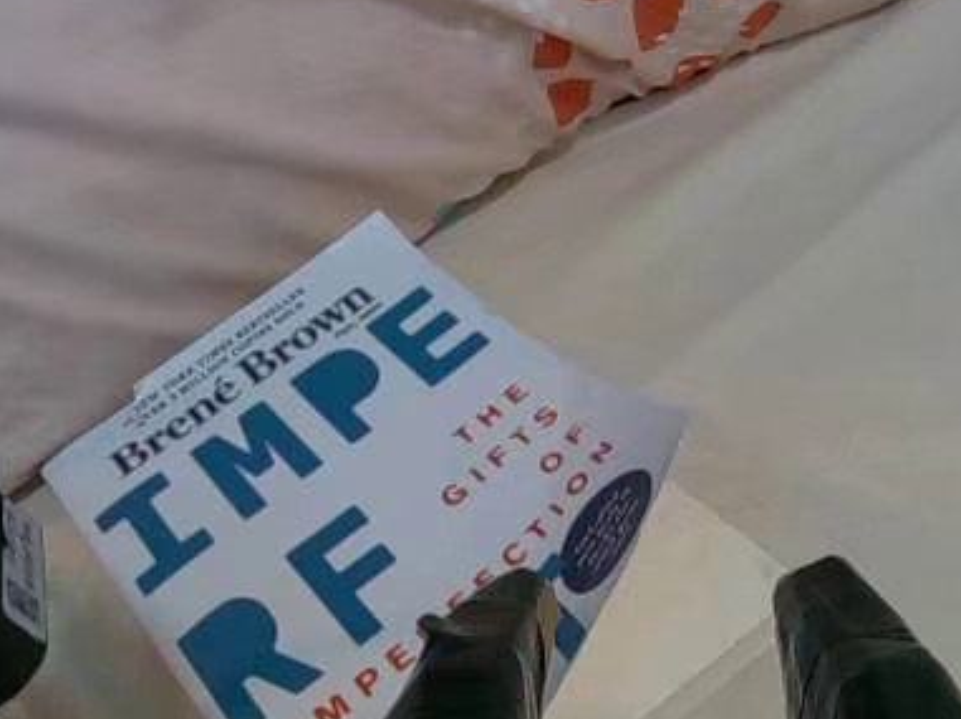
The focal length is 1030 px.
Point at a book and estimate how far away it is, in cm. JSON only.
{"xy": [354, 498], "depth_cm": 28.7}
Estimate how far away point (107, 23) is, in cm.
29.8
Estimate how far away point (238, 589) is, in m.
0.28
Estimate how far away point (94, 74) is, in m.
0.30
